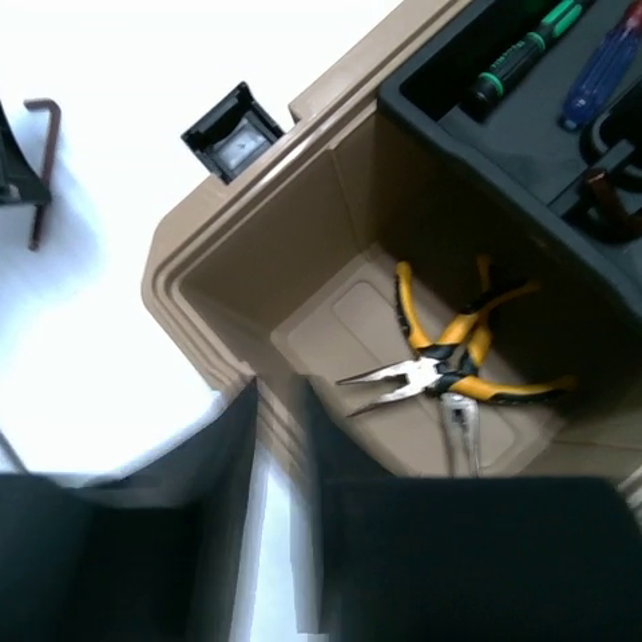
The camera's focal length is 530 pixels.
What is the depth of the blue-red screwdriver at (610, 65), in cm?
27.9
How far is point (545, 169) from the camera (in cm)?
27.7
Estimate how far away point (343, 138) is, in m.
0.265
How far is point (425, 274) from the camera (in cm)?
39.9
